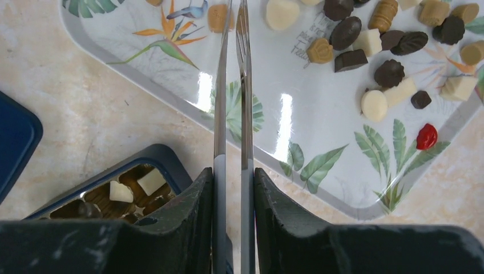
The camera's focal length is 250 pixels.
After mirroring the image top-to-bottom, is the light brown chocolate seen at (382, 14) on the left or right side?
Right
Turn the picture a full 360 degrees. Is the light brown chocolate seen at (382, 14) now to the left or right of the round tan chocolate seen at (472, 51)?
Left
